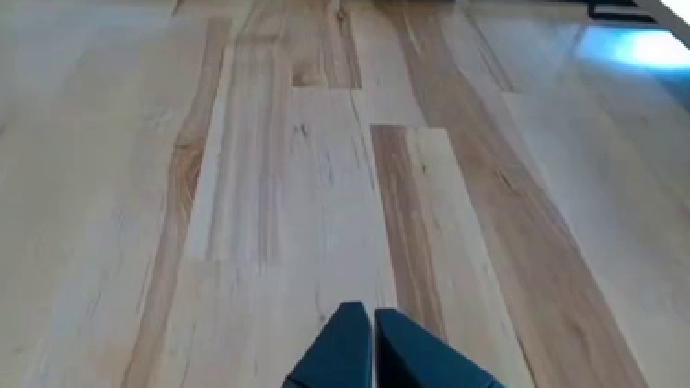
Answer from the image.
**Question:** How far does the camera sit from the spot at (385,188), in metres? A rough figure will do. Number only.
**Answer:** 0.30

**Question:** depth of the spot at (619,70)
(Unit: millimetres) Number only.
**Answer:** 434

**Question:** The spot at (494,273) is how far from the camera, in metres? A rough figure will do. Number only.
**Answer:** 0.26

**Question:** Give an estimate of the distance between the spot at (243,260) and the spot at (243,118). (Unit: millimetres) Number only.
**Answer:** 114

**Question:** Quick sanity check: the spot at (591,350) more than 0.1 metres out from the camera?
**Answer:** Yep

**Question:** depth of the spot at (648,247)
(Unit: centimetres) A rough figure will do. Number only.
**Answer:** 28

